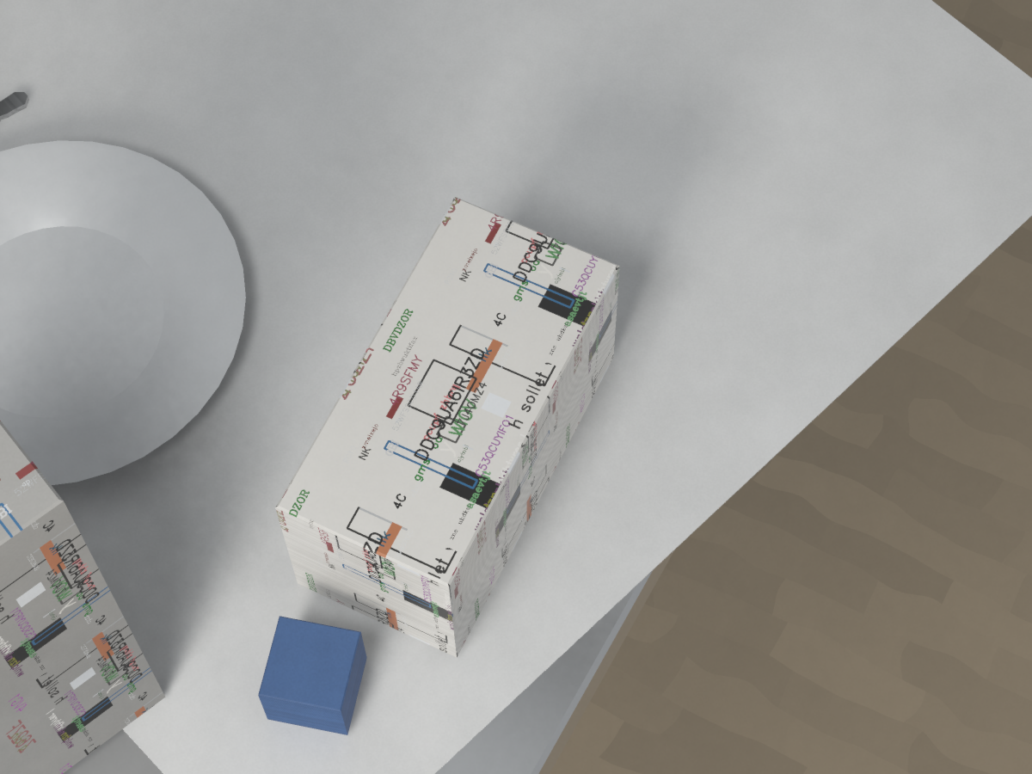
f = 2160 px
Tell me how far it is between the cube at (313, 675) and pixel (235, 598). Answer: Straight line: 0.057 metres.
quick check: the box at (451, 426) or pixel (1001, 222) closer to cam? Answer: It looks like the box at (451, 426) is nearer.
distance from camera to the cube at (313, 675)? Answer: The camera is 0.724 metres from the cube at (313, 675).
